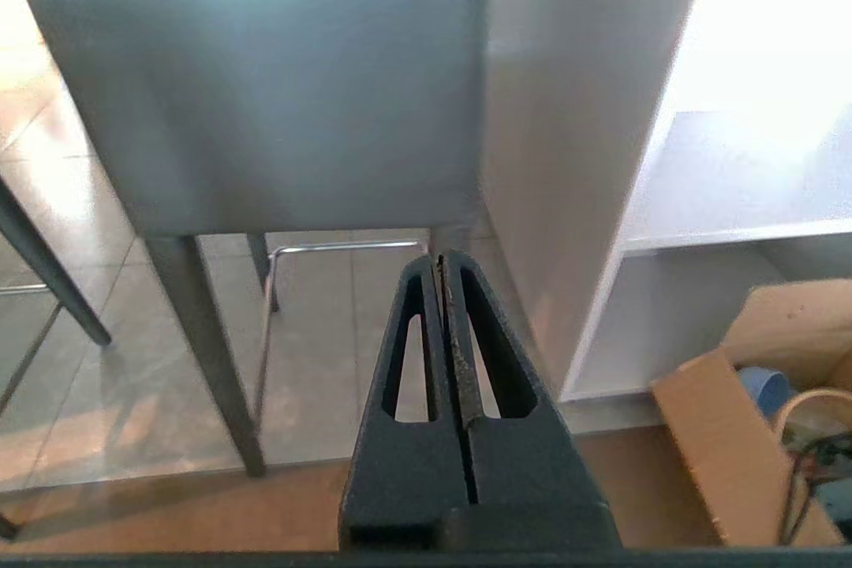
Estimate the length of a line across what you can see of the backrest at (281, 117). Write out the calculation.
Real size ≈ 35.2 cm
Endpoints: (82, 117), (480, 117)
Size in the image = 480 - 82 = 398 px
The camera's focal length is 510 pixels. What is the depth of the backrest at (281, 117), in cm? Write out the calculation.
Distance from the camera = focal length * real size / size in the image = 510 * 35.2 / 398 = 45.1 cm
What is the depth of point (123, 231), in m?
1.386
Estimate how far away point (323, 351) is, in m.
1.081
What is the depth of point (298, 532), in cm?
82.0
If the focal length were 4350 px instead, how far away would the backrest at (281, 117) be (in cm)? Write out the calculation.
Distance from the camera = focal length * real size / size in the image = 4350 * 35.2 / 398 = 384.7 cm
